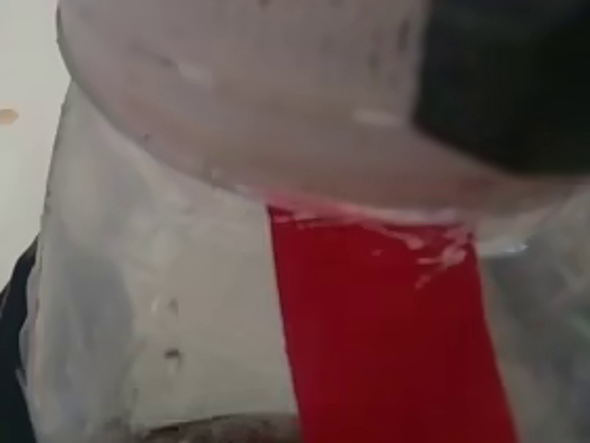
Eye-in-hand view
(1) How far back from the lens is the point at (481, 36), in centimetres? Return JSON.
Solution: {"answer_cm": 5.2}
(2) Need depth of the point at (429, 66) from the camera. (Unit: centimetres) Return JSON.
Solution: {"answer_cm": 5.8}
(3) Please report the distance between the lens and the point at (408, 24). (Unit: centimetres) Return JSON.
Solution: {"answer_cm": 6.2}
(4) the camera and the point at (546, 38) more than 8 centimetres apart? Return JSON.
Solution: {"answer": false}
